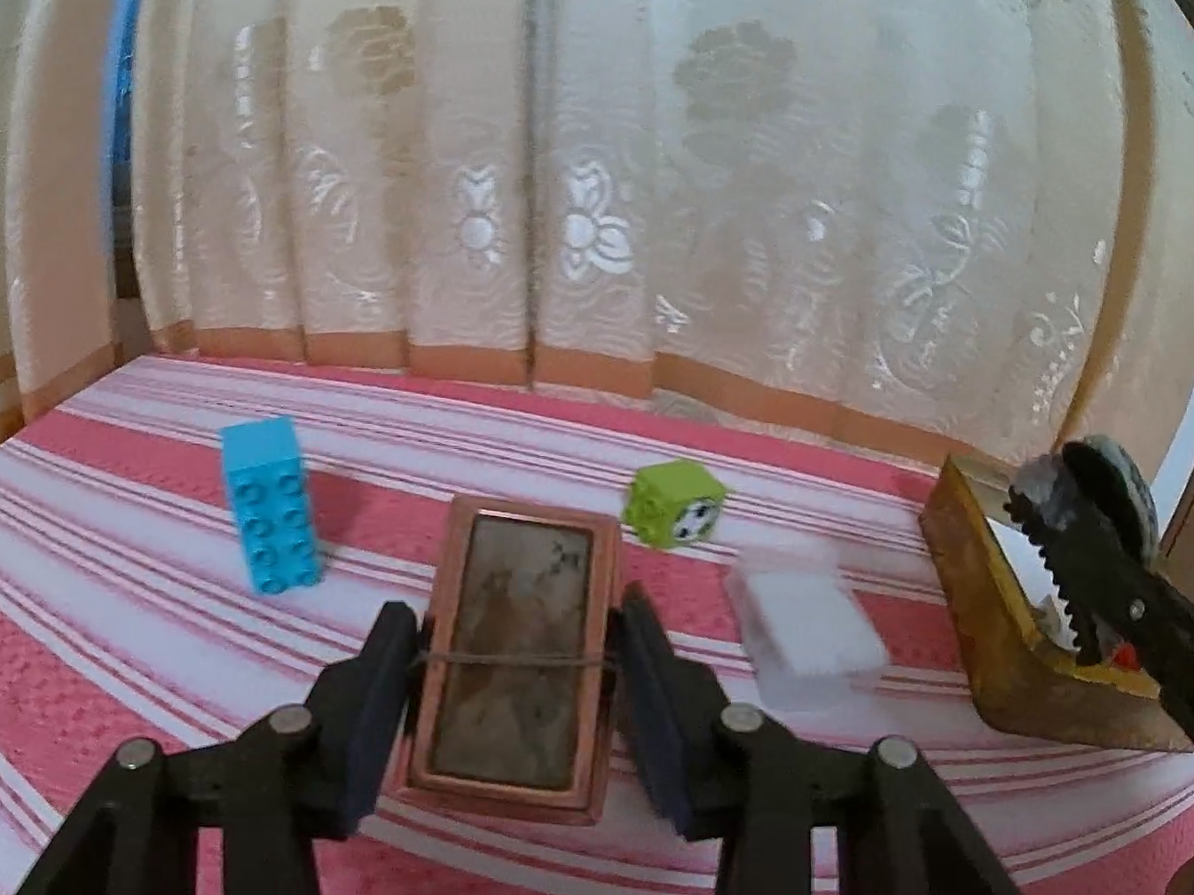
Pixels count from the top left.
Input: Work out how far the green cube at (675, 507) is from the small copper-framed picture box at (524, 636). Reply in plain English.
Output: That's roughly 16.0 cm.
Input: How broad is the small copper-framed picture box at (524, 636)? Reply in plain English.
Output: Best guess: 3.6 cm.
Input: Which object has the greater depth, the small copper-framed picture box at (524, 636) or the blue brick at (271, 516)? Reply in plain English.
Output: It would be the blue brick.
